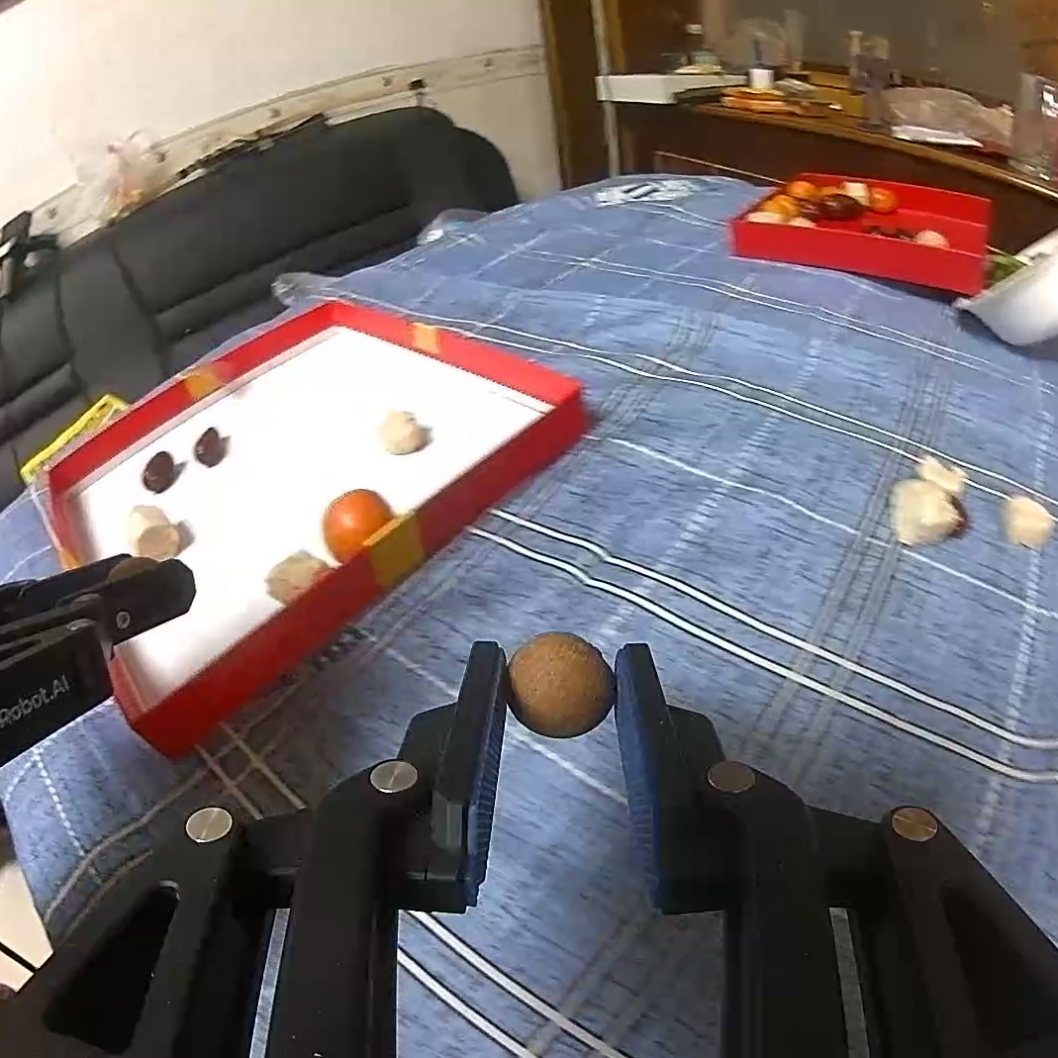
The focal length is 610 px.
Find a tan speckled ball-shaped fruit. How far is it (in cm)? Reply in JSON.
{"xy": [560, 685], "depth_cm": 10.6}
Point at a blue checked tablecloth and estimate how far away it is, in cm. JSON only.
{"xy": [862, 715], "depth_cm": 18.3}
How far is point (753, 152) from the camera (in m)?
0.855
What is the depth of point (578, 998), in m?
0.129
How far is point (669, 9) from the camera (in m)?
0.964
